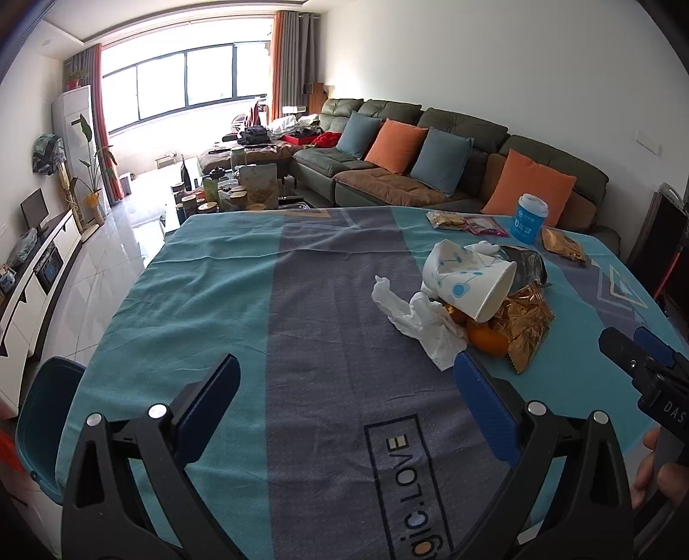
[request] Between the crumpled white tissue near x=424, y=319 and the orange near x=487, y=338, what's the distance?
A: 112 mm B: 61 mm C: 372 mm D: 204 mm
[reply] B
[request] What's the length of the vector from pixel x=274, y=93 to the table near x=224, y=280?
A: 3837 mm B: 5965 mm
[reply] A
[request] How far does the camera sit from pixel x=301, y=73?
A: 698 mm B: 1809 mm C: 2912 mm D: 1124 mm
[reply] C
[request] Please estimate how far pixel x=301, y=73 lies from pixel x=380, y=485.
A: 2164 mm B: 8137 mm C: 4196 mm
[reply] C
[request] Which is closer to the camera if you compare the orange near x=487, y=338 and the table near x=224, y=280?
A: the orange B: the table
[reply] A
